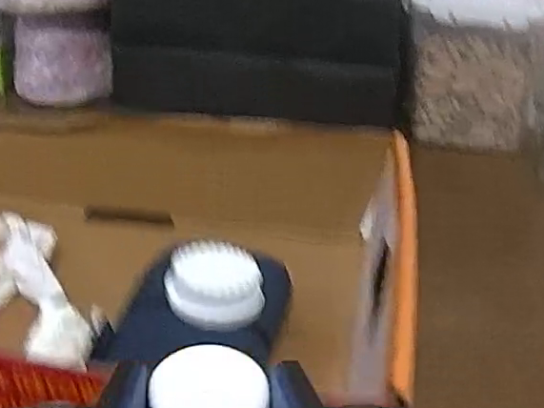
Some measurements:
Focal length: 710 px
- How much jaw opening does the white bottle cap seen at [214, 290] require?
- 1.6 inches.
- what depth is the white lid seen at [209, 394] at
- 5.2 inches.
